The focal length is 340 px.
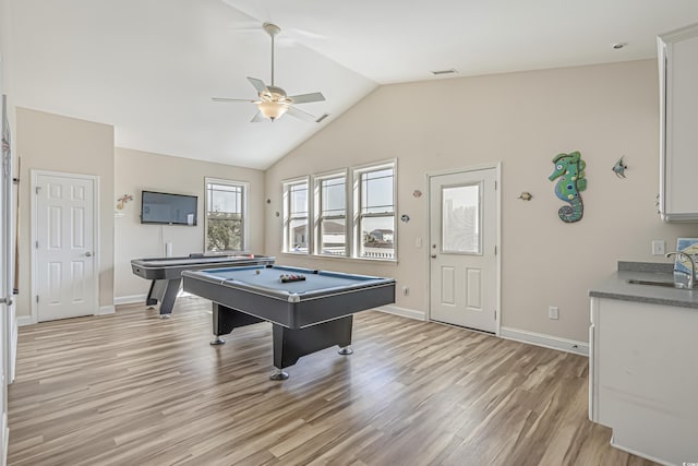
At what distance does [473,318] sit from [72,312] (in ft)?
17.5

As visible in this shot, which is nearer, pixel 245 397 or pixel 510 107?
pixel 245 397

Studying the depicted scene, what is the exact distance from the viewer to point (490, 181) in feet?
13.3

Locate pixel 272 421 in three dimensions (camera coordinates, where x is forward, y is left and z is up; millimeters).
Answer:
(2221, 495, -1216)

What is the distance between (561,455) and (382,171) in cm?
414

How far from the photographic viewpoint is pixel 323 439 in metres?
2.04

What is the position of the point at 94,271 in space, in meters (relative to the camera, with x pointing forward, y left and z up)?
(4.88, 3.61, -0.54)

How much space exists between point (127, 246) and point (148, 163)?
1.44m

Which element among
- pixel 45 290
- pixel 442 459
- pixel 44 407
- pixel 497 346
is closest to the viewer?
pixel 442 459

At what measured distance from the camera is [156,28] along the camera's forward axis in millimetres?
3547

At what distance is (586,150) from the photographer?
3.40 metres

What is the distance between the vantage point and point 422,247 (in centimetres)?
473

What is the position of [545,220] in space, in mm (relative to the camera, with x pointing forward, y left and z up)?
(3645, -2082, 127)

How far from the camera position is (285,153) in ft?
22.6

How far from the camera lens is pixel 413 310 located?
4809mm

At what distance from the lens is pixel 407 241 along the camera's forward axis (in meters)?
4.92

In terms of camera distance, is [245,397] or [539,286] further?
[539,286]

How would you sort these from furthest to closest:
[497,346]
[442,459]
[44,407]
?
[497,346], [44,407], [442,459]

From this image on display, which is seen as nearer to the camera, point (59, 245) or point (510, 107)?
point (510, 107)

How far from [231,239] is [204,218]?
72 centimetres

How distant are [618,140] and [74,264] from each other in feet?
21.7

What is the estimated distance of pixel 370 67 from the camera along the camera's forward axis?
434 cm

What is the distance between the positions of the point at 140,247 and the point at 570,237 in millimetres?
6204
